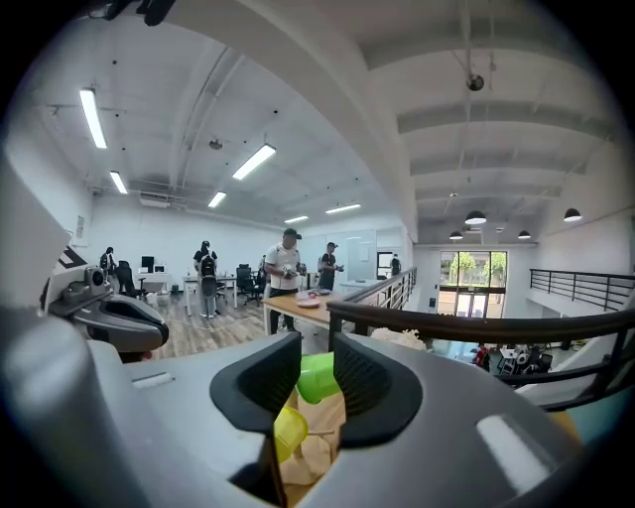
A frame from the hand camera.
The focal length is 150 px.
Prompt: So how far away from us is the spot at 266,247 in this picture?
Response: 627 cm

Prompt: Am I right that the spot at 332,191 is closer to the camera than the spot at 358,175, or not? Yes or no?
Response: No

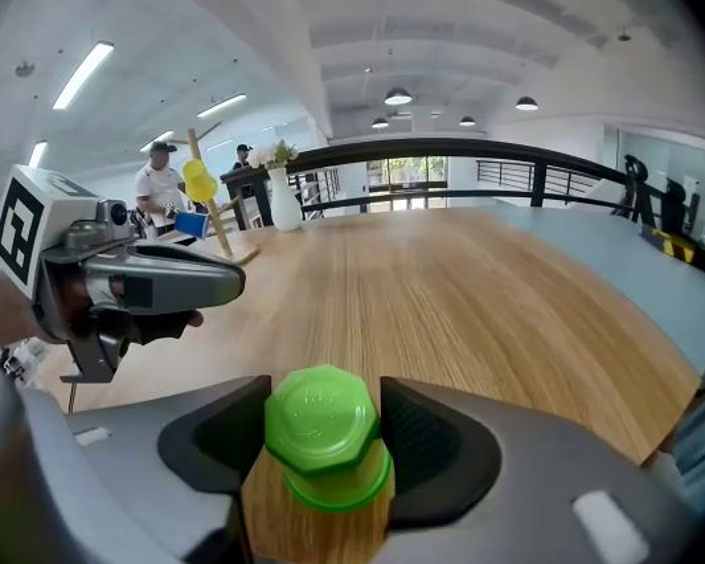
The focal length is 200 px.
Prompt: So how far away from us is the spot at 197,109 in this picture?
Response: 311 cm

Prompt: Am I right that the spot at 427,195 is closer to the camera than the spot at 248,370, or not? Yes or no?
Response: No

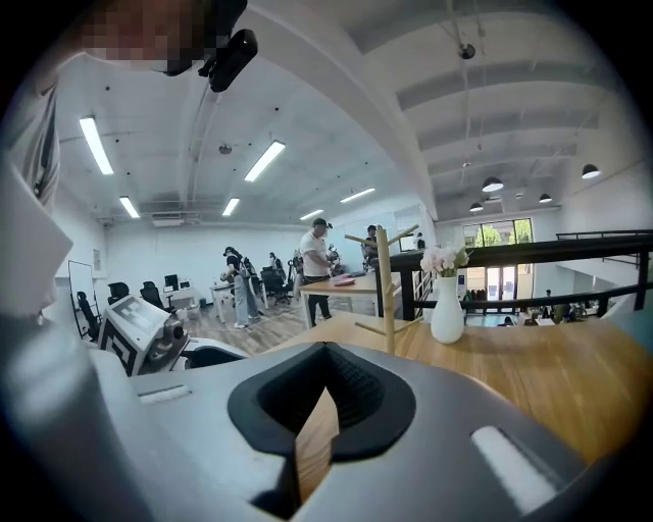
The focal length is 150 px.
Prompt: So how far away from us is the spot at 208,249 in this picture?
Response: 456 cm

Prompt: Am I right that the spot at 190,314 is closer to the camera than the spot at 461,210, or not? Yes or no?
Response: Yes

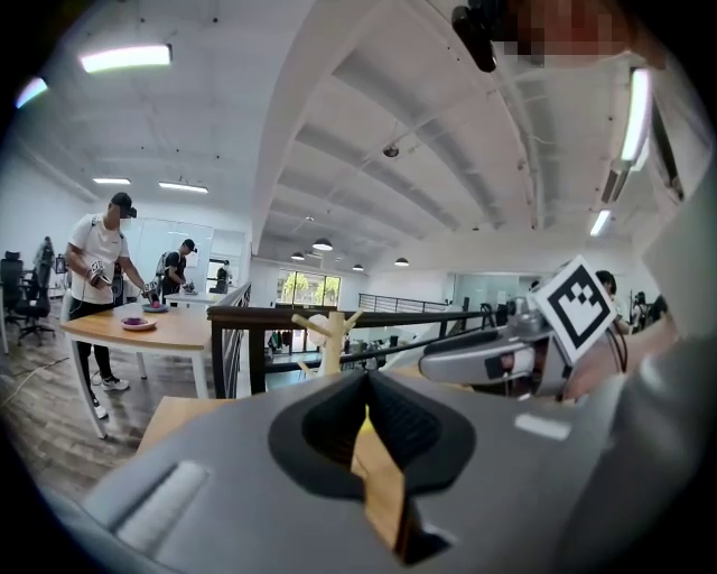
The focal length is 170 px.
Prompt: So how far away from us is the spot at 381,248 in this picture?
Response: 717 cm

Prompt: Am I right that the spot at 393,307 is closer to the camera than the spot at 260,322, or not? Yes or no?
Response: No

